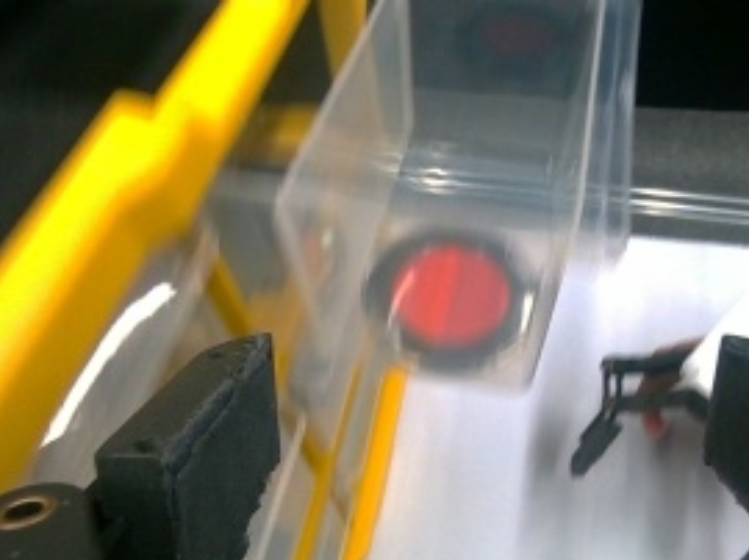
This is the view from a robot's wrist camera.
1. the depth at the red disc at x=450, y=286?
about 7.6 inches
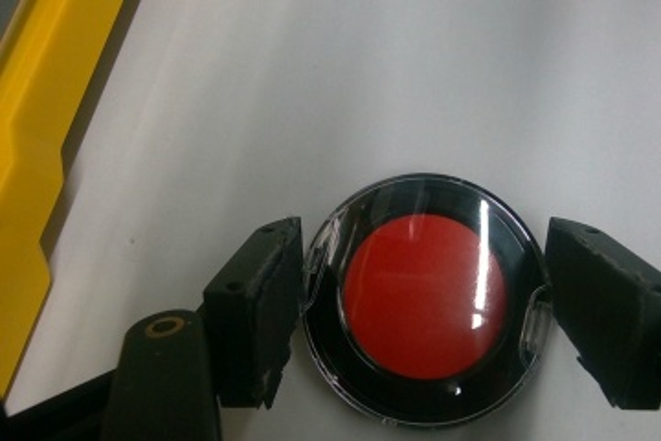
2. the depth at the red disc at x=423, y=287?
about 3.8 inches
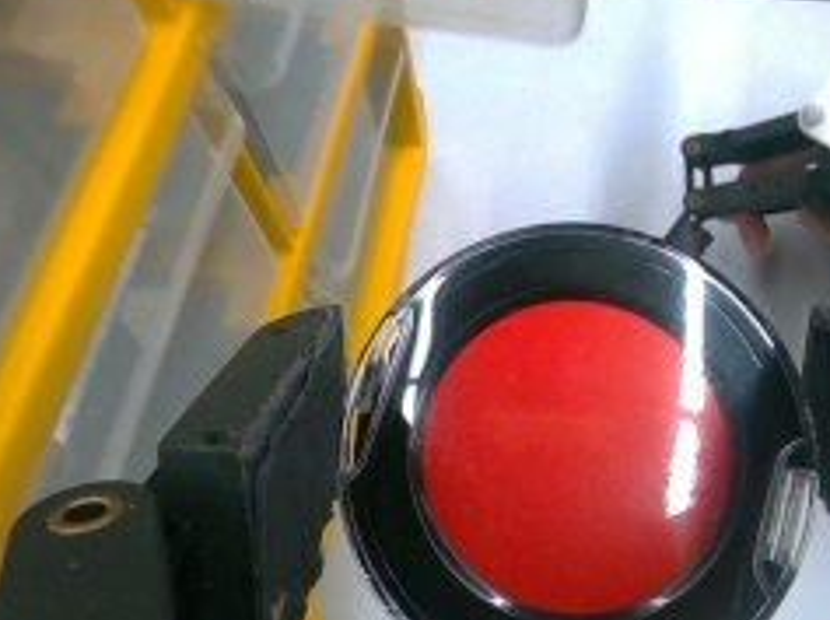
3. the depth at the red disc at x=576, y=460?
about 3.3 inches
